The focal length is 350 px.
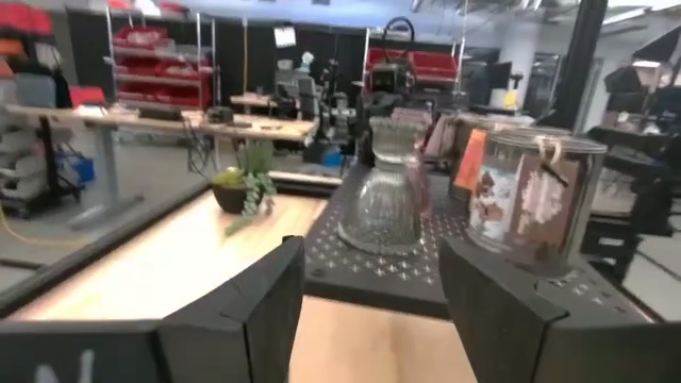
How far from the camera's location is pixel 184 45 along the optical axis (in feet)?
14.953

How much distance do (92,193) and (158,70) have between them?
6.654 feet

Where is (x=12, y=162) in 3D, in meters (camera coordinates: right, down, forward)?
(-2.295, -0.228, 2.363)

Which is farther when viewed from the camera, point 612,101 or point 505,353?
point 612,101

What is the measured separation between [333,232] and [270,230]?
33.6 centimetres

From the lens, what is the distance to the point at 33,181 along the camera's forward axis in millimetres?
2479

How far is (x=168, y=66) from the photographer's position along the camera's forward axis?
4.329m

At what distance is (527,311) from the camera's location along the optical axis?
0.064 metres

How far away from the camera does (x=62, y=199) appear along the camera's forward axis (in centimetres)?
273.4

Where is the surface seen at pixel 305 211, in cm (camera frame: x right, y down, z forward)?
(-7.5, 3.2, 68.7)

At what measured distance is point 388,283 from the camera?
0.684ft

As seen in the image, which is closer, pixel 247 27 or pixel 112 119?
pixel 112 119

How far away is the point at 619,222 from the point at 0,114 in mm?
3235

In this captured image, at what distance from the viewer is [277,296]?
0.075m

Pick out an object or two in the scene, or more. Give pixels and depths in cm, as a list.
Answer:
- olive-green holder (389, 202): 24.9 cm

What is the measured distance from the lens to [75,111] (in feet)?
7.067

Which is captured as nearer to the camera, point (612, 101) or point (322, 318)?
point (322, 318)

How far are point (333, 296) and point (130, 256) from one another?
386 mm
